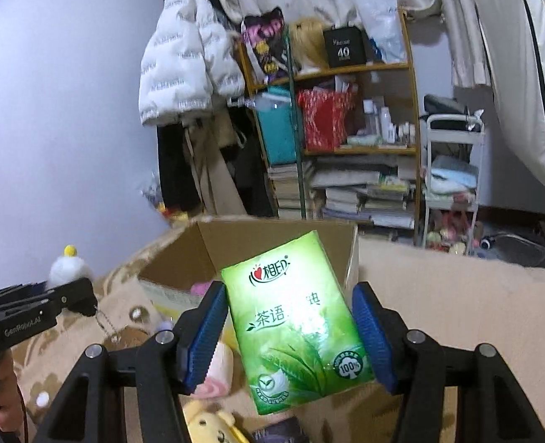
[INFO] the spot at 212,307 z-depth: 0.098 m
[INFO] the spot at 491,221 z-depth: 0.950 m
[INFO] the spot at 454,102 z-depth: 0.655 m
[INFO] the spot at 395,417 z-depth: 0.178 m
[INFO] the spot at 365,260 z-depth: 0.404 m
